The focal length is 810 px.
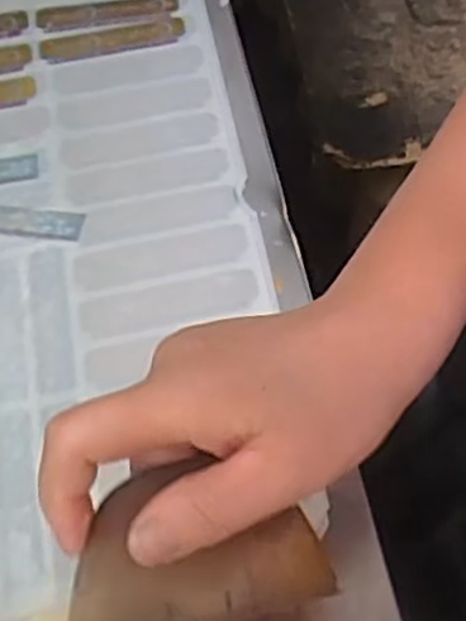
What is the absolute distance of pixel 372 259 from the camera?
12.59 inches

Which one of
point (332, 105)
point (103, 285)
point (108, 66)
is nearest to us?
point (103, 285)

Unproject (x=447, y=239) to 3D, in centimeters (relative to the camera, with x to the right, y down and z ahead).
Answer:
(8.5, -2.9, 31.4)

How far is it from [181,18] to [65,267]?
0.646 feet

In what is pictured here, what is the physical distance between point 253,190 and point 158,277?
7.7 cm

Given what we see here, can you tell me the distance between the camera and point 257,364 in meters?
0.28

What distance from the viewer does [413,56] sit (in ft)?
2.81

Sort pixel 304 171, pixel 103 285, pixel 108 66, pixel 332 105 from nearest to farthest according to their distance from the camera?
pixel 103 285, pixel 108 66, pixel 332 105, pixel 304 171

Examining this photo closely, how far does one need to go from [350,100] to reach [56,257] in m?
0.46

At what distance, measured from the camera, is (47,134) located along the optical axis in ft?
1.66

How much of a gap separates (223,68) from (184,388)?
30.6cm

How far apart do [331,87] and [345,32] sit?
105 mm

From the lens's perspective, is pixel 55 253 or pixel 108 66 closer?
pixel 55 253

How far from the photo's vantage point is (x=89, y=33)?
1.781ft

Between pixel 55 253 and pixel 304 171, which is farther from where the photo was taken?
pixel 304 171

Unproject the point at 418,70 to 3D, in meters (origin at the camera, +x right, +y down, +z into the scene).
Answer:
(0.200, -0.261, 0.846)

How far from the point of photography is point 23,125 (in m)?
0.51

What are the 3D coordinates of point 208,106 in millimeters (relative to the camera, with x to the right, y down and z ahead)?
(-15, -128, 508)

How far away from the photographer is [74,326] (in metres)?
0.45

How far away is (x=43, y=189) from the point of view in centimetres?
49.0

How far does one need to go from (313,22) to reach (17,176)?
0.53 metres

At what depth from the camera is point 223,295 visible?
0.45 m
